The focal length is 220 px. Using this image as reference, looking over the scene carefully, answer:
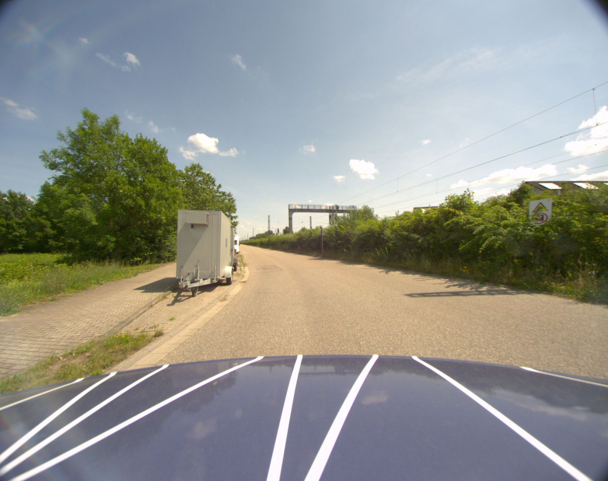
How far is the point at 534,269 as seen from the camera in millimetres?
6761

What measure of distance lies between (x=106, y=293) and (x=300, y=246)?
24401mm

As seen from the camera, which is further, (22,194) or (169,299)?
(22,194)

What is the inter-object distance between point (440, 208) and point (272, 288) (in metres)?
7.90

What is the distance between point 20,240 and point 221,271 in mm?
45321

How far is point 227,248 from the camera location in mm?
9382

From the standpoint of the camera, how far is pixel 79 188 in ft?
40.7

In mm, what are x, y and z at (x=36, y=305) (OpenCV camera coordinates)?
(-6857, 1652, 5582)

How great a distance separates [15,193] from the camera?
31815mm

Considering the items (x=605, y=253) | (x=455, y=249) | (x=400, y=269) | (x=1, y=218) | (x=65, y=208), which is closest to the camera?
(x=605, y=253)

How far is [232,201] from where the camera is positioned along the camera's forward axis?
2877cm

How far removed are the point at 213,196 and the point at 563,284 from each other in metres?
24.9

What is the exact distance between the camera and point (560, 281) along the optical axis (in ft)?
21.0

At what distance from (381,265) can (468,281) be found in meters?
4.89

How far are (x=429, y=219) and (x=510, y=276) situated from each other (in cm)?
476

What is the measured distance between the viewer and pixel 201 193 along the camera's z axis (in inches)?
1008

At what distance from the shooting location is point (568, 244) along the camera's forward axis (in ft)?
19.8

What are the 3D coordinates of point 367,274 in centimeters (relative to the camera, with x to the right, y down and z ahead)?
(302, 163, 1078)

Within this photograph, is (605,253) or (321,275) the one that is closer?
(605,253)

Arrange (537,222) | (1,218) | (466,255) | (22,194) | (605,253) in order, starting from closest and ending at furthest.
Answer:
(605,253) → (537,222) → (466,255) → (1,218) → (22,194)

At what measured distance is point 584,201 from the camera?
67.2 feet

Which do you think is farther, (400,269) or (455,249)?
(400,269)

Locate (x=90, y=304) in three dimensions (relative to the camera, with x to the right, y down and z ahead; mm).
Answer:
(-5806, 1748, 5948)
